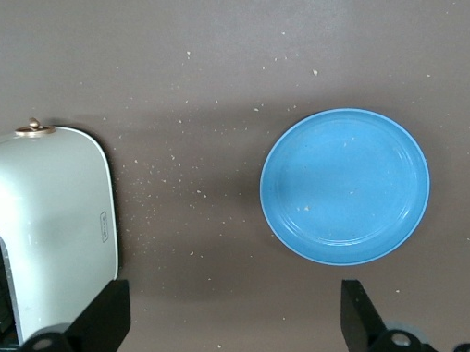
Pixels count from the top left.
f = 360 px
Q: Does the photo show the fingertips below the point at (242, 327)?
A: No
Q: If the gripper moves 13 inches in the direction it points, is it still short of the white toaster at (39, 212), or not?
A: No
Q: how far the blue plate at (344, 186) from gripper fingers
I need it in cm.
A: 30.1 centimeters
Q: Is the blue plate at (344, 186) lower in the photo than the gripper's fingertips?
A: No
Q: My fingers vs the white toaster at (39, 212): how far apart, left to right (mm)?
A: 187 millimeters left
